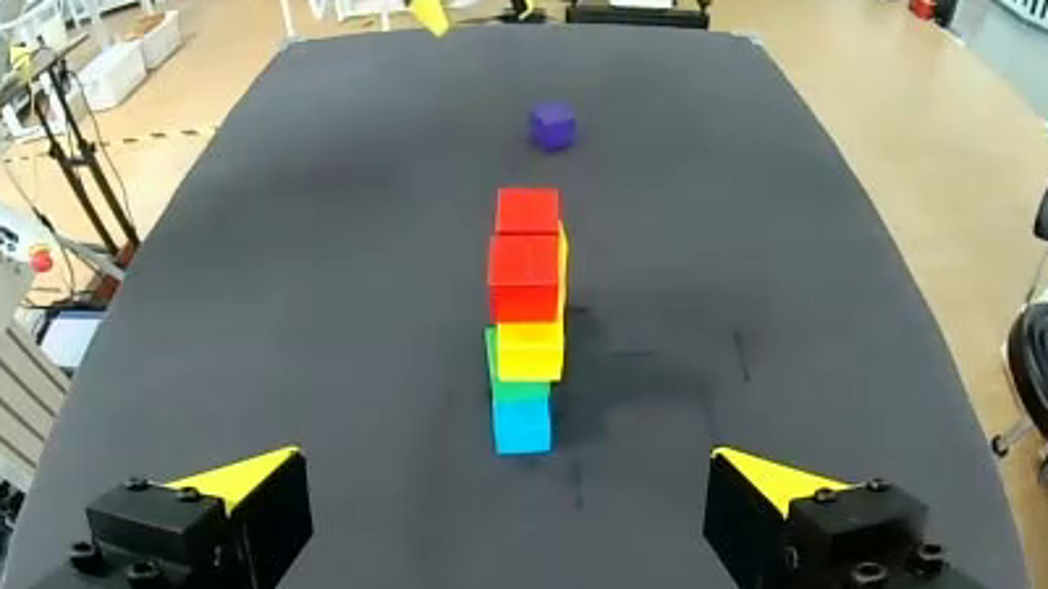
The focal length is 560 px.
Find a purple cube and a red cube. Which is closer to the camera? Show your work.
Purple cube: at (548, 119), depth ≈ 48.6 cm
Red cube: at (525, 263), depth ≈ 24.2 cm
Compare the depths: 24.2 < 48.6
Answer: red cube
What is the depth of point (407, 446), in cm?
30.2
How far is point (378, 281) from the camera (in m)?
0.392
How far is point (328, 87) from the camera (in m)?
0.602
